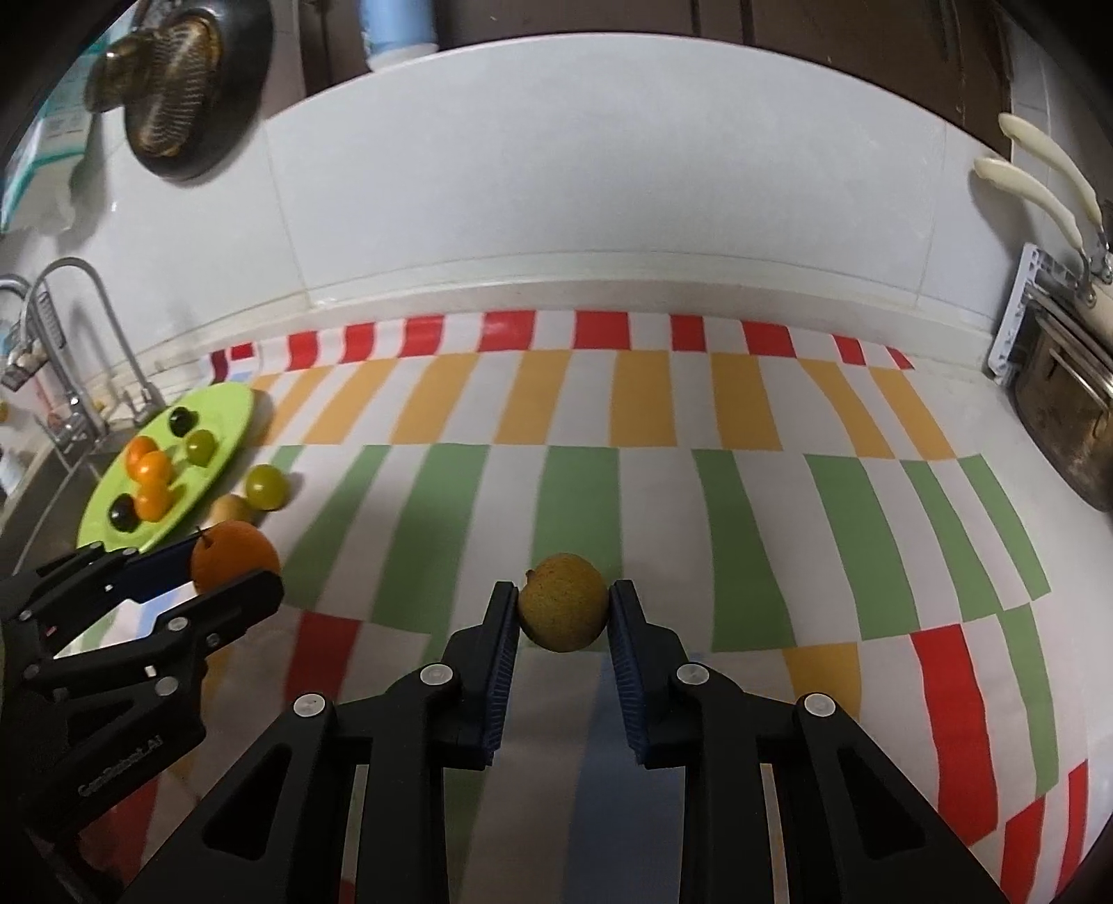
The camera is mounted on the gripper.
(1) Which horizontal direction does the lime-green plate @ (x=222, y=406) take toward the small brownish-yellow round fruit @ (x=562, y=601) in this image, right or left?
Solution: right
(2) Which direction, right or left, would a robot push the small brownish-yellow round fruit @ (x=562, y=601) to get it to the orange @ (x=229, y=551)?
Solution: left
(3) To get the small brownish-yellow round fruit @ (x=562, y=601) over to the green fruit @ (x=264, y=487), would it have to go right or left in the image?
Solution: left
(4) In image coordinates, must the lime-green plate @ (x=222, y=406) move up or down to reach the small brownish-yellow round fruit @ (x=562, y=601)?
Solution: down
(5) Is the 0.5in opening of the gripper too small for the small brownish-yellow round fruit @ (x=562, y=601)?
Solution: yes
